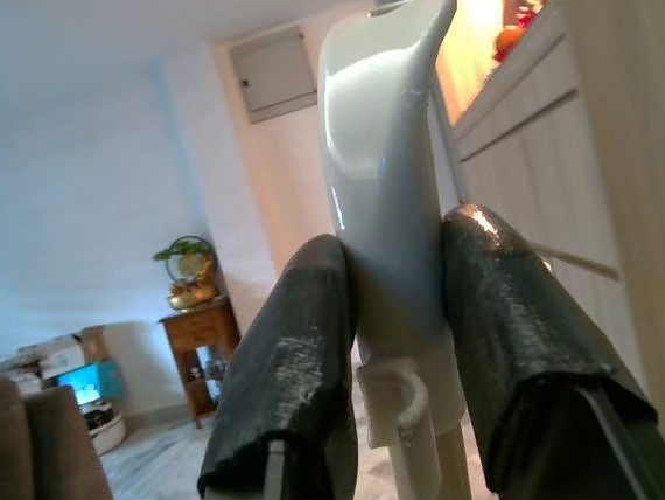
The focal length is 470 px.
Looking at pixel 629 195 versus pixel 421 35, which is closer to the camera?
pixel 421 35

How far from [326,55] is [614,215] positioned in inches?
33.00

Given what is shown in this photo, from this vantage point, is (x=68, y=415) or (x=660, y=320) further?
(x=68, y=415)

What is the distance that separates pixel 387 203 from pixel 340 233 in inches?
0.44

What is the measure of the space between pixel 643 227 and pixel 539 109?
0.357 metres

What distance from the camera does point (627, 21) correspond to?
76.7 cm

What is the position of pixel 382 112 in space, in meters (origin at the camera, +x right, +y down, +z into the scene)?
(0.009, -0.025, 0.086)

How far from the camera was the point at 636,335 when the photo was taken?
0.792 m

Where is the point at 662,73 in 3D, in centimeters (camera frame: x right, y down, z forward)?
(54.2, -29.1, 76.4)

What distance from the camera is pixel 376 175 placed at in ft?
0.283

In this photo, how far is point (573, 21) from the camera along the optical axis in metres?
0.778

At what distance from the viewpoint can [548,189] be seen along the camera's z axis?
1.095m

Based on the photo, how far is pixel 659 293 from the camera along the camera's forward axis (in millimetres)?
780

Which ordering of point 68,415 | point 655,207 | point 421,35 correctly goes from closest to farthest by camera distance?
point 421,35 → point 655,207 → point 68,415

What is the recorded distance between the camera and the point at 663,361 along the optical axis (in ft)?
2.589

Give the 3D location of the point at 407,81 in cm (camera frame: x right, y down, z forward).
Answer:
(1.4, -3.1, 8.6)

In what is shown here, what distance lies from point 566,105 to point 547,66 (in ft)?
0.304

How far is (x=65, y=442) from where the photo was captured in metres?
0.987

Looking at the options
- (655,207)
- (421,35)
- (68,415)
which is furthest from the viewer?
(68,415)

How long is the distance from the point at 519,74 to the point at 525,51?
79 mm

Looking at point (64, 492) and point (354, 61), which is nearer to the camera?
point (354, 61)

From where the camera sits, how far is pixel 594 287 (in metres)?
0.931

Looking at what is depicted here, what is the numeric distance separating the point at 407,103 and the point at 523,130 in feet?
3.944
